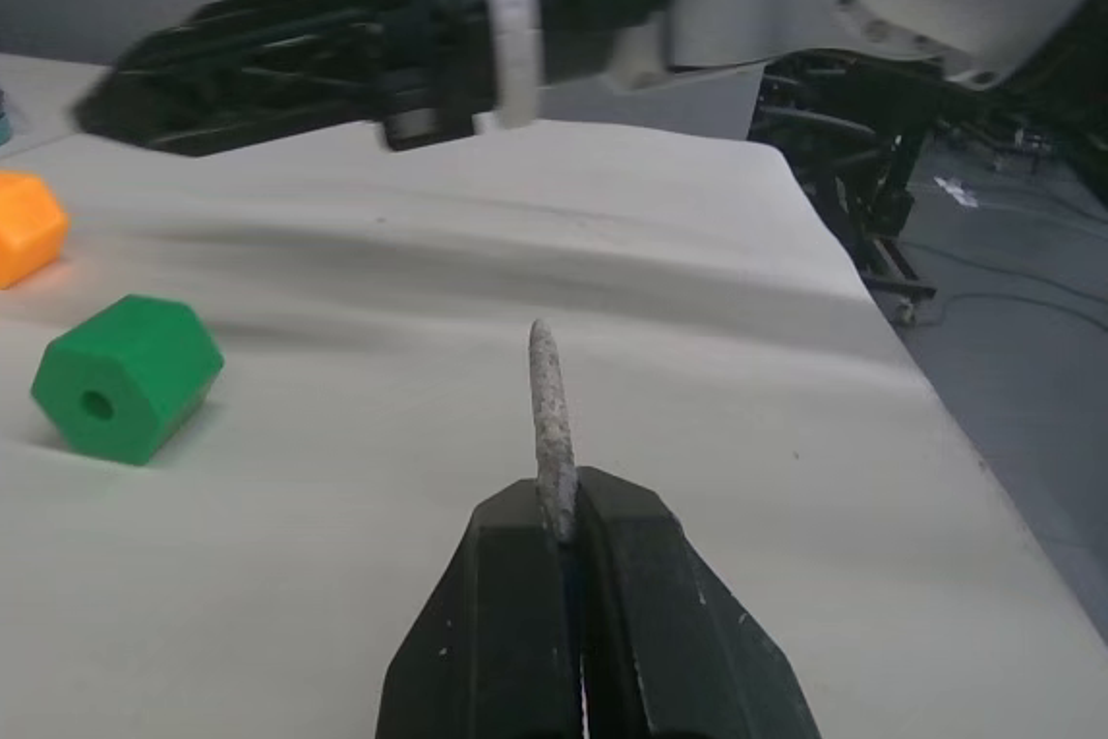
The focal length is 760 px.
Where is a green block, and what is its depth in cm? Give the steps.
Location: (126, 376)
Edges: (60, 430), (201, 324)
Apparent size = sqrt((201 - 60)**2 + (430 - 324)**2) = 176 px
Actual size ~ 3.9 cm
Depth = focal length * actual size / apparent size = 760 * 3.9 / 176 = 16.8 cm
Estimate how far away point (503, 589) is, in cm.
6.9
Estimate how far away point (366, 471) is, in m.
0.180
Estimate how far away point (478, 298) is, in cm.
26.6
